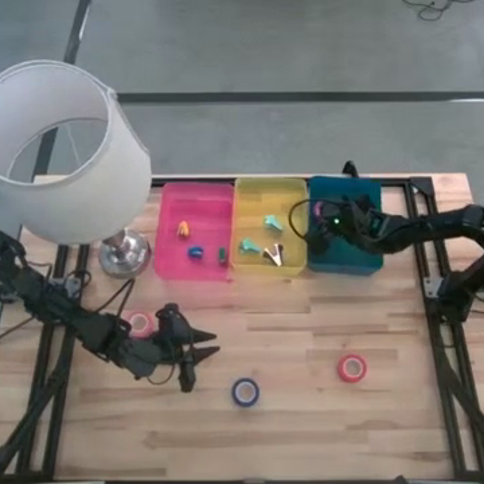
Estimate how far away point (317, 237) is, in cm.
101.6
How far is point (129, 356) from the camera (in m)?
0.75
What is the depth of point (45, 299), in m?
0.71
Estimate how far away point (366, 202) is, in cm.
102.1
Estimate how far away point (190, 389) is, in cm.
82.5
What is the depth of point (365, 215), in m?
0.91
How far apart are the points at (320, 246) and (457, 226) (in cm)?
35.2
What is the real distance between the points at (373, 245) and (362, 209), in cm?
17.3
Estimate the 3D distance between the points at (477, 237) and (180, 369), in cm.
58.0
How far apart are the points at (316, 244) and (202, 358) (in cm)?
37.6
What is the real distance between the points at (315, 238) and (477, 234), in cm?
37.4
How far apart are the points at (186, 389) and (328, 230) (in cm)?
48.9
